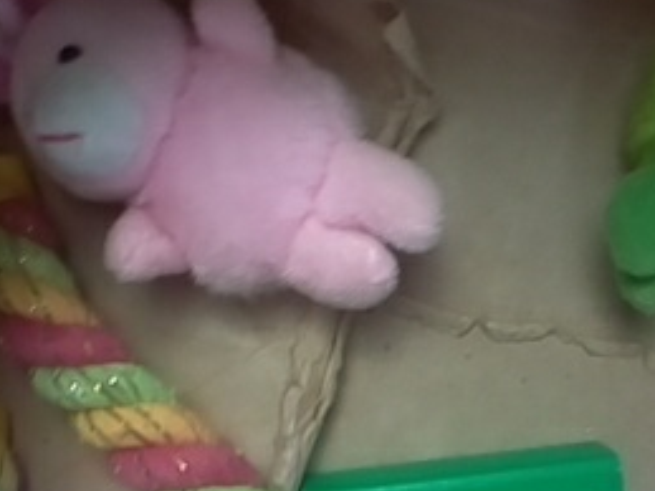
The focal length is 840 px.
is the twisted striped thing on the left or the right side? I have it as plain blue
left side; striped pink, yellow and green, not blue

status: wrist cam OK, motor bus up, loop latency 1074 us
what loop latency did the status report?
The reported loop latency is 1074 us.

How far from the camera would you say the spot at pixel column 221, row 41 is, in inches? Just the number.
6

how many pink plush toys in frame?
There is one pink plush toy.

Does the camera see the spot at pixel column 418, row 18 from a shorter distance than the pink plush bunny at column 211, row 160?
No

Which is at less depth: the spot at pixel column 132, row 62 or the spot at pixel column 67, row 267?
spot at pixel column 132, row 62

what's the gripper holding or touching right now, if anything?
nothing, no gripper in view

